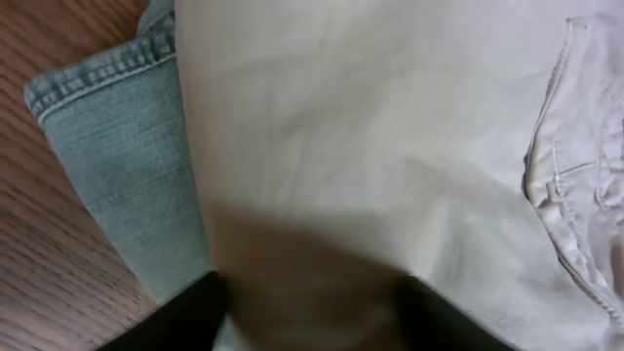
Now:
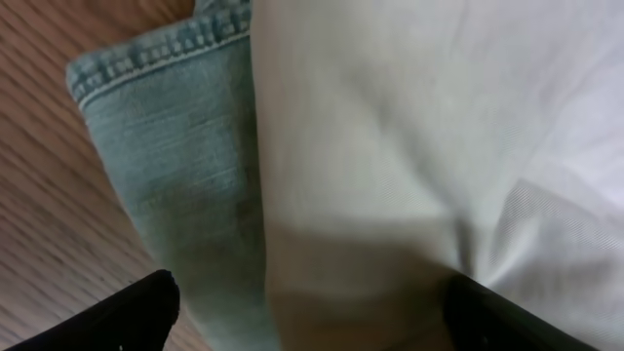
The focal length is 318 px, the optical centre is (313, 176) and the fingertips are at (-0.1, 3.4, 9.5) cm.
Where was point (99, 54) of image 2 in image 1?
[52, 75]
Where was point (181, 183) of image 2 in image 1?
[134, 181]
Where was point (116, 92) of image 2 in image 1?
[70, 107]
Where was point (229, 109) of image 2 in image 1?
[170, 116]
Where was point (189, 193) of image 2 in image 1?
[141, 189]
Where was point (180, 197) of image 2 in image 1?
[134, 193]
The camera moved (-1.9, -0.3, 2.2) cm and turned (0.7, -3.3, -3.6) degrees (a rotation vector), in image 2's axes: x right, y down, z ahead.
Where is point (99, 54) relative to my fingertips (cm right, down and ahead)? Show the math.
In image 1: (52, 75)
Lens distortion: small
Without the rotation = (52, 75) rotated by (-0.7, 3.3, 3.6) degrees = (89, 69)
Disparity in y = 69 − 54 = 15 px
Pixels from centre = 69 − 176 = -107 px
Depth = (focal length × move down − pixels from centre × move ahead) / disparity = (318 × (-0.3) − (-107) × 2.2) / 15 = (-95.4 − (-235.4)) / 15 = 140 / 15 = 9.3 cm
Right of the camera = (x − centre x) × depth / focal length = (99 − 313) × 9.3 / 318 = -6.3 cm
Down from the camera = (y − centre y) × depth / focal length = (54 − 176) × 9.3 / 318 = -3.6 cm
Offset = (right, down, depth) − fingertips = (-6.3, -3.6, 9.3) − (-0.1, 3.4, 9.5) = (-6.2, -7.0, -0.2) cm
Between the fingers? no
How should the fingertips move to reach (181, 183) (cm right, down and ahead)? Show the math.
In image 1: (134, 181)
Lens distortion: small
Without the rotation = (134, 181) rotated by (-0.7, 3.3, 3.6) degrees = (157, 174)
Disparity in x = 157 − 181 = -24 px
Pixels from centre = 157 − 313 = -156 px
Depth = (focal length × move right − pixels from centre × move ahead) / disparity = (318 × (-1.9) − (-156) × 2.2) / (-24) = (-604.2 − (-343.2)) / (-24) = -261 / (-24) = 10.9 cm
Right of the camera = (x − centre x) × depth / focal length = (181 − 313) × 10.9 / 318 = -4.5 cm
Down from the camera = (y − centre y) × depth / focal length = (183 − 176) × 10.9 / 318 = 0.2 cm
Offset = (right, down, depth) − fingertips = (-4.5, 0.2, 10.9) − (-0.1, 3.4, 9.5) = (-4.4, -3.2, 1.4) cm
Between the fingers? no
